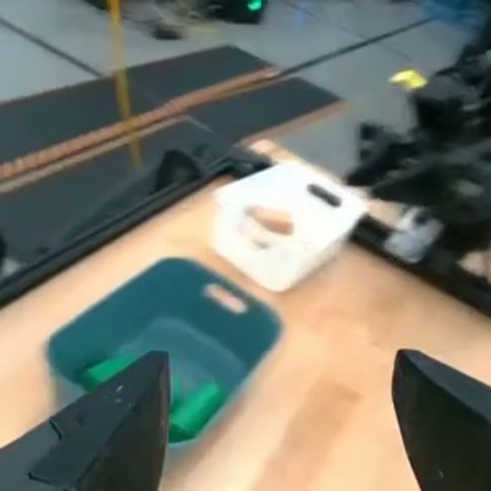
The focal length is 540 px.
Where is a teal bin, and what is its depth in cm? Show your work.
Location: (177, 311)
Endpoints: (98, 303), (231, 399)
Apparent size = √((231 - 98)² + (399 - 303)²) = 164 px
Real size ≈ 16.0 cm
Depth = focal length · real size / apparent size = 540 · 16.0 / 164 = 52.7 cm
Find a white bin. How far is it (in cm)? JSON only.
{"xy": [276, 258], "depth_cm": 64.3}
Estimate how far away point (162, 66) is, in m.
3.183
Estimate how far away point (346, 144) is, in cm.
303.8
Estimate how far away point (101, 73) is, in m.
2.918
